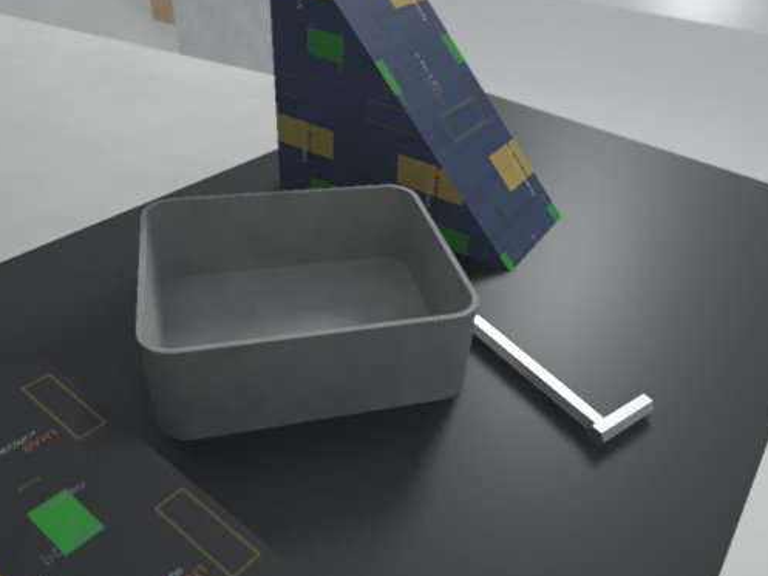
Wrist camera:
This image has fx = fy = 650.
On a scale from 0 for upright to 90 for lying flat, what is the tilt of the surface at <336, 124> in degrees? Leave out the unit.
0
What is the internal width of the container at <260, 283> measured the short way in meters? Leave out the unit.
0.09
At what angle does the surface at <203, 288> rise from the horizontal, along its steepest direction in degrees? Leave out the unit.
0
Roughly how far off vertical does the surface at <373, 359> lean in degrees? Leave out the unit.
0
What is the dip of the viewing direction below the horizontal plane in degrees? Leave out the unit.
36
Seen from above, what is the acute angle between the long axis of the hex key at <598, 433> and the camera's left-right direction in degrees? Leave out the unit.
55
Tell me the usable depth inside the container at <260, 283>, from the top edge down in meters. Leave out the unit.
0.04
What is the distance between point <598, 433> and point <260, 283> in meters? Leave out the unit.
0.16
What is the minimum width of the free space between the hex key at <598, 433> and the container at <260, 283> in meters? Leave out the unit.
0.01
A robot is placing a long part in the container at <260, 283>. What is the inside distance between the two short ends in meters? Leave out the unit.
0.11
